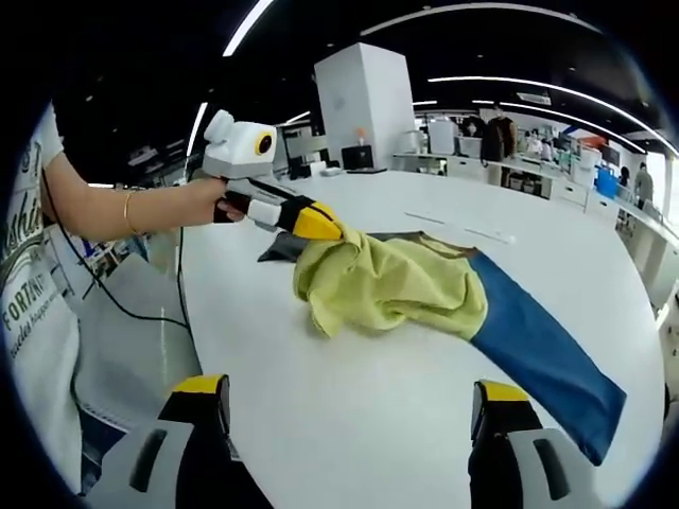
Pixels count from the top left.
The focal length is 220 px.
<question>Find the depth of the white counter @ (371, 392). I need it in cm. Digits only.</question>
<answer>19.4</answer>
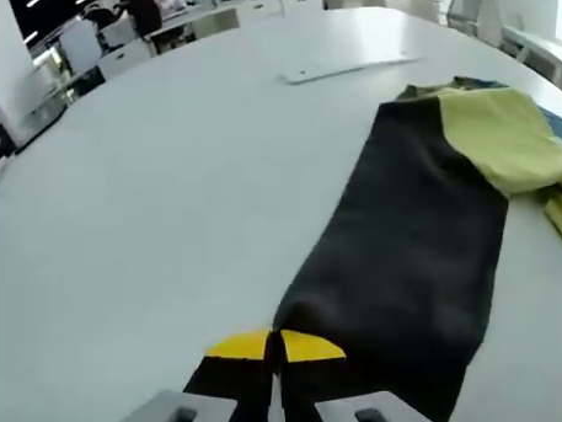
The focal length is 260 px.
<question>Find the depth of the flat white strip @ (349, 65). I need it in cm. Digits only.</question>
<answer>35.8</answer>
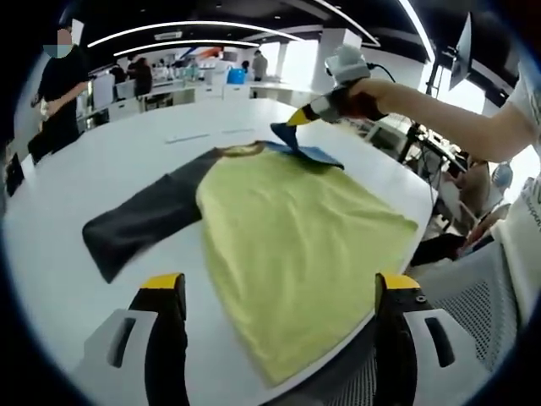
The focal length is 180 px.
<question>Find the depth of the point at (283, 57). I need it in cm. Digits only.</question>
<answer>433.9</answer>
